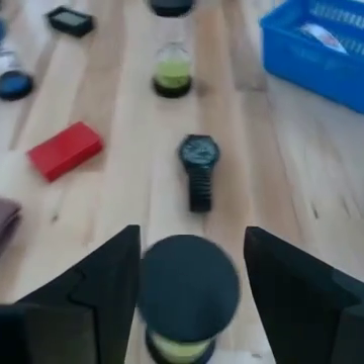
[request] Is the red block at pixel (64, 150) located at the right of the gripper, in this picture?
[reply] no
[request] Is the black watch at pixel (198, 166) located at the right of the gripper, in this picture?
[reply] yes
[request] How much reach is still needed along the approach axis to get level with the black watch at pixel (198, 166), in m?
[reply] Approx. 0.170 metres.
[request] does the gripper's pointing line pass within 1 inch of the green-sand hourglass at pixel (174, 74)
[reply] no
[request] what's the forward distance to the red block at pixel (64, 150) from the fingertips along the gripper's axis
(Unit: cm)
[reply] Approx. 19.1 centimetres.
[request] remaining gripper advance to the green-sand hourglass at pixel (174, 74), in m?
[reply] About 0.268 metres along the axis.
